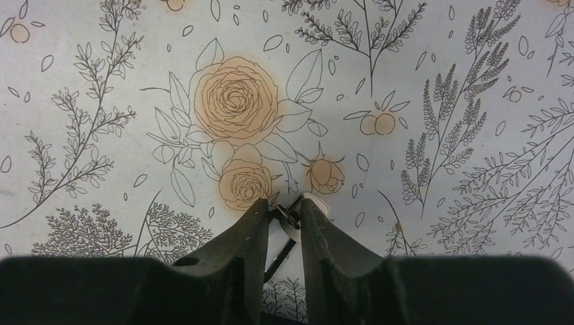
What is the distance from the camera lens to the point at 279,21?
0.133 m

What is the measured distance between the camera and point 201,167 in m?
0.146

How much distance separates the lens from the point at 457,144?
15.5 cm

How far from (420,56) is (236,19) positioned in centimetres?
8.6

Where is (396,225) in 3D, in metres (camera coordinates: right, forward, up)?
(0.059, 0.163, -0.034)

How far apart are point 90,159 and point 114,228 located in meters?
0.036

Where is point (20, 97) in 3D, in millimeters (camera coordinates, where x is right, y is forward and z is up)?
(-117, 132, 28)

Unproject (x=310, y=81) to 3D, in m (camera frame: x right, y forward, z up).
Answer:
(0.011, 0.141, 0.037)

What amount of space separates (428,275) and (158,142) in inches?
5.29

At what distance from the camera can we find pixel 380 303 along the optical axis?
0.113 ft

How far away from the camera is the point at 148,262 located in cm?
3.4

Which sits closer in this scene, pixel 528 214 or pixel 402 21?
pixel 402 21

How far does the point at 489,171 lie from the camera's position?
16.0 centimetres

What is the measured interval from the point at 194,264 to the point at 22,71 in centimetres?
12.7

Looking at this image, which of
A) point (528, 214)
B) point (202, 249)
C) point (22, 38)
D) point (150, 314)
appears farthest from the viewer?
point (528, 214)

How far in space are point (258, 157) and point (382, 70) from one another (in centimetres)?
7.1

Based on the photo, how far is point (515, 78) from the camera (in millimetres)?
149

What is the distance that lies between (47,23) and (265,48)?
9.1 cm

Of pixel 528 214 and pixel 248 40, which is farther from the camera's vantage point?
pixel 528 214

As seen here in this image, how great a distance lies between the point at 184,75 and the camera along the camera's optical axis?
135 mm

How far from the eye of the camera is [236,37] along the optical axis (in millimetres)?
133

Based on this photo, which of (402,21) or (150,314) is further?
(402,21)

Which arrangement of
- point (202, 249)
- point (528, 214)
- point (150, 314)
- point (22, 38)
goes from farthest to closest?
point (528, 214) > point (22, 38) > point (202, 249) > point (150, 314)
